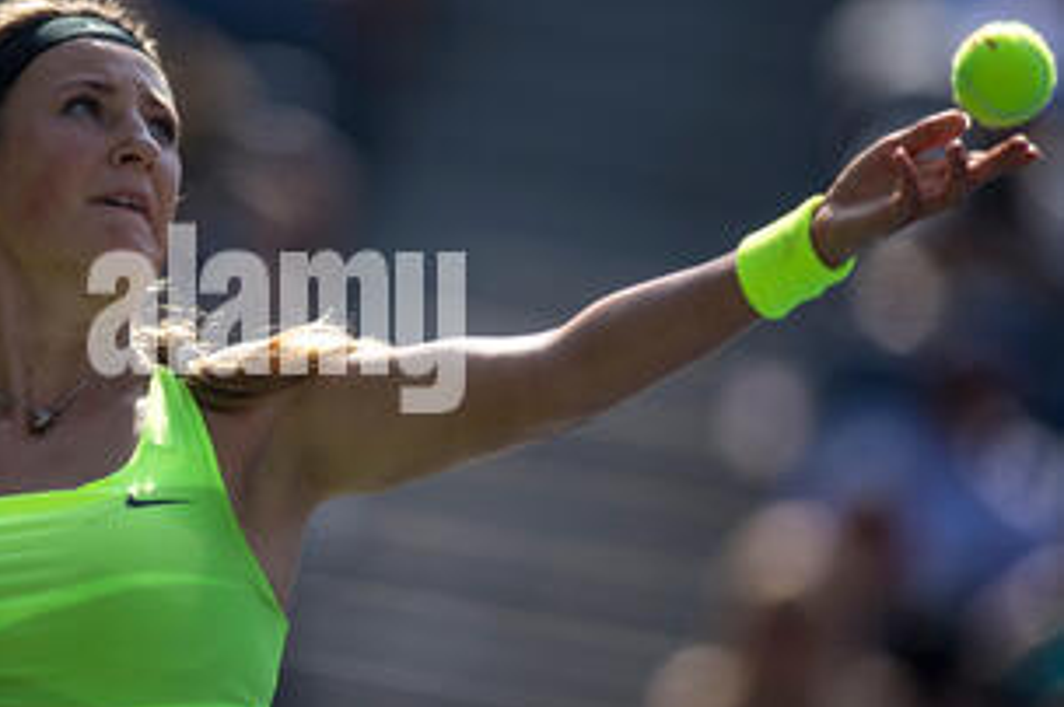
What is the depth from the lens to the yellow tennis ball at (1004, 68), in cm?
725.8
